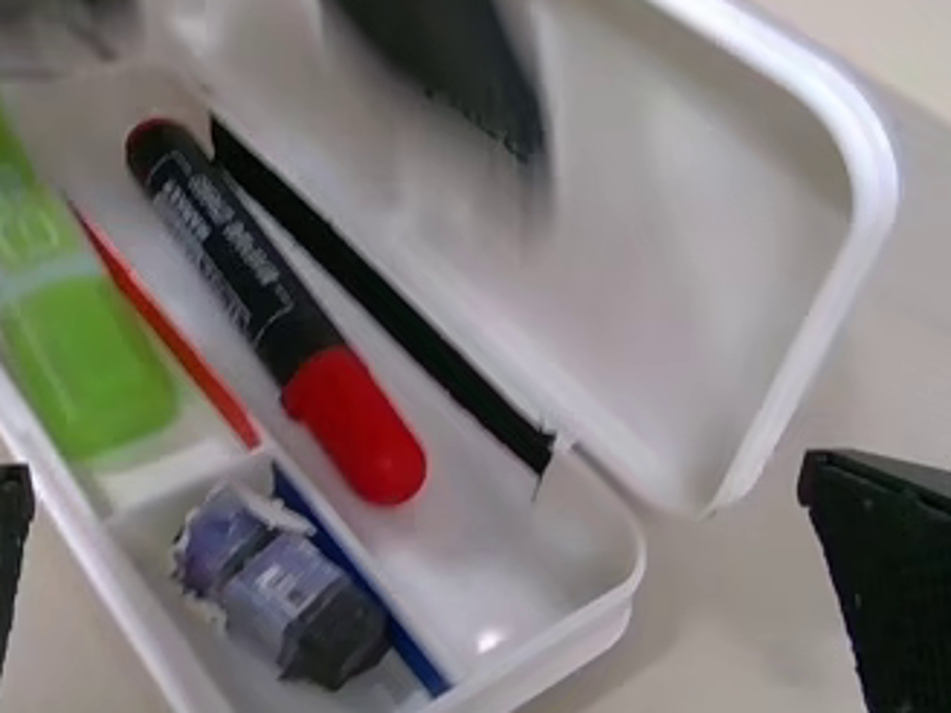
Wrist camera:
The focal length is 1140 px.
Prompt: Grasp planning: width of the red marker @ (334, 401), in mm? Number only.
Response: 16

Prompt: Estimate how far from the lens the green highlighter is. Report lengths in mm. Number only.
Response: 235

